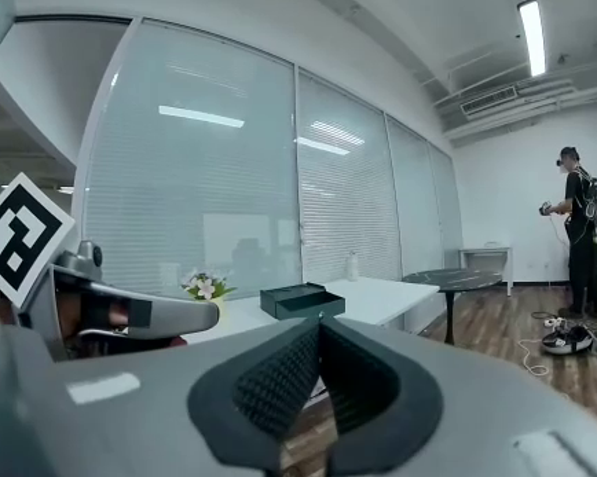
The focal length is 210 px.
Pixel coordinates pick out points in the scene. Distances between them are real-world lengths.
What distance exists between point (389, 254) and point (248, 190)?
1326mm

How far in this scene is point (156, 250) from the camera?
86.4cm

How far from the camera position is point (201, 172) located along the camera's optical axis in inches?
38.18

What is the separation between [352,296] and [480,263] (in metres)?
3.321

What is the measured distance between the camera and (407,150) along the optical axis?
2.060 metres

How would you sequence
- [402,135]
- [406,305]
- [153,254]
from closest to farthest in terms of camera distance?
[406,305], [153,254], [402,135]

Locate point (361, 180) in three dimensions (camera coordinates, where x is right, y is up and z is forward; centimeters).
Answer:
(50.4, 46.5, 158.5)

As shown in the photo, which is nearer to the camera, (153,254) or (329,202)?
(153,254)

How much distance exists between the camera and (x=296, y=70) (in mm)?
1267

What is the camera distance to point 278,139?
120.1 centimetres

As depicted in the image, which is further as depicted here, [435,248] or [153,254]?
[435,248]

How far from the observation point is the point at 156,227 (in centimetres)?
86.3

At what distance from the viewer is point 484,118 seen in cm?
223.7

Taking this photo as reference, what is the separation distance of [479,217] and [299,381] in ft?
13.503

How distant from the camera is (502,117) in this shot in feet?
6.536

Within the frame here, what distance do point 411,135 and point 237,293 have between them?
257.1 centimetres

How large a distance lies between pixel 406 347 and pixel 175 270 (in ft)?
3.417

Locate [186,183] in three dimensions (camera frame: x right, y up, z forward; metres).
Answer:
(-0.547, 0.255, 0.933)

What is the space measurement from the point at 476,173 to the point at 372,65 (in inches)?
103.54

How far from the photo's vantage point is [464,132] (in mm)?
2631

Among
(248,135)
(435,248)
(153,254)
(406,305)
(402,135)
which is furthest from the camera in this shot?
(435,248)

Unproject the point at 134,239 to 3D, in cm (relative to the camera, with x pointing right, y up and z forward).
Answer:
(-72.8, -2.2, 81.1)

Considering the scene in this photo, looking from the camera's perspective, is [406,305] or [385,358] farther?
[406,305]
